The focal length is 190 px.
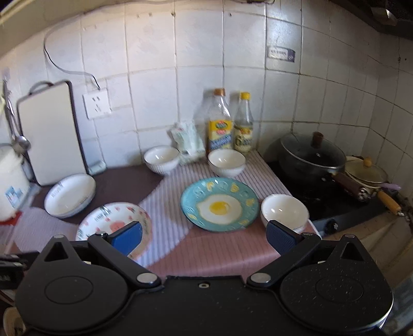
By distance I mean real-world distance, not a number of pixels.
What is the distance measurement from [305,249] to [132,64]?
0.63 m

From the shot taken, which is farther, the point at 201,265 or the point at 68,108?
the point at 68,108

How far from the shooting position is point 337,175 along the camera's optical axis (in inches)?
17.28

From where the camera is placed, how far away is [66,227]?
0.44m

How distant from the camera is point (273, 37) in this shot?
49.7 centimetres

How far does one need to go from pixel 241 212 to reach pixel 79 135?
584mm

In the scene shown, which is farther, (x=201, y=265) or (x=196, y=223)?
(x=196, y=223)

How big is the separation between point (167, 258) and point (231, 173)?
12.19 inches

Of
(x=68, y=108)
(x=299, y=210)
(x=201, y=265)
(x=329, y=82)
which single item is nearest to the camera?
(x=201, y=265)

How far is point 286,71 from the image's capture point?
577mm

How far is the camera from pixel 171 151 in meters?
0.67

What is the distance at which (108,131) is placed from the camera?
60.9 cm

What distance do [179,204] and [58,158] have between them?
1.624 feet

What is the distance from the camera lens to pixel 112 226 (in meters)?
0.45

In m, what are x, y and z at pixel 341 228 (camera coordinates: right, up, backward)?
(0.511, -0.183, -0.552)

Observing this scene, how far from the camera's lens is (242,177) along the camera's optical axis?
2.041ft

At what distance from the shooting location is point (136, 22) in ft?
1.35

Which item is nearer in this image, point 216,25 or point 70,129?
point 216,25

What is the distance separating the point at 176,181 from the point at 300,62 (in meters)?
0.64

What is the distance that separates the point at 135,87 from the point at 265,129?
50.4 cm

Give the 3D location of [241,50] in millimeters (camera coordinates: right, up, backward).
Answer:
(129, 423, -521)

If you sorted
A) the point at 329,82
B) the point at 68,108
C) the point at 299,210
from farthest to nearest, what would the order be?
1. the point at 329,82
2. the point at 68,108
3. the point at 299,210

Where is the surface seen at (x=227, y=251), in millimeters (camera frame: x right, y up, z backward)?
(54, -163, -406)
